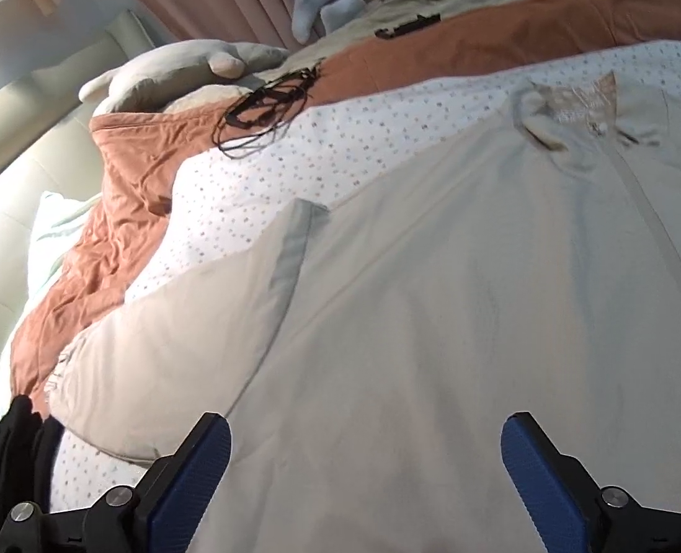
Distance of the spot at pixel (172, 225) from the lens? Approx. 647 mm
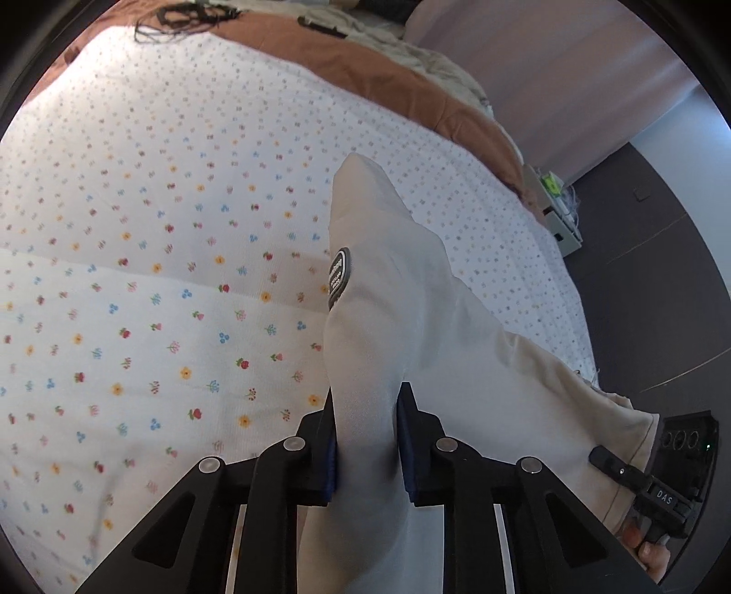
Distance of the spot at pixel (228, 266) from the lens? Approx. 187 mm
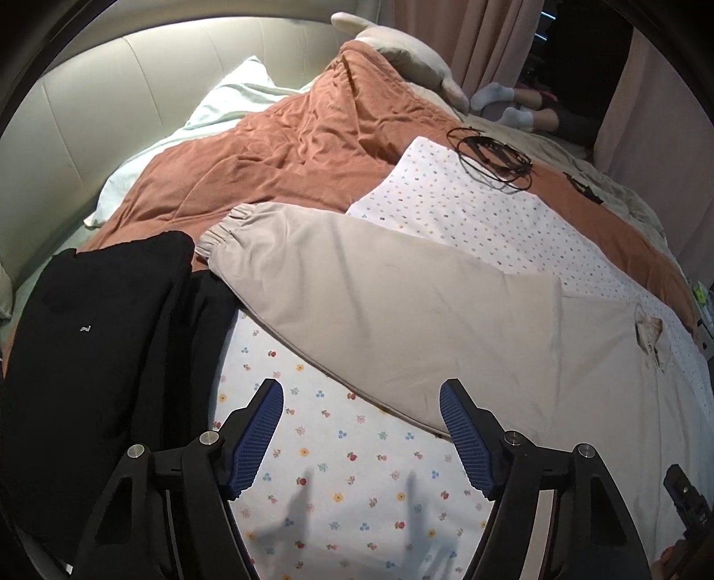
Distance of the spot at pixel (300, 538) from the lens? Approx. 149 mm
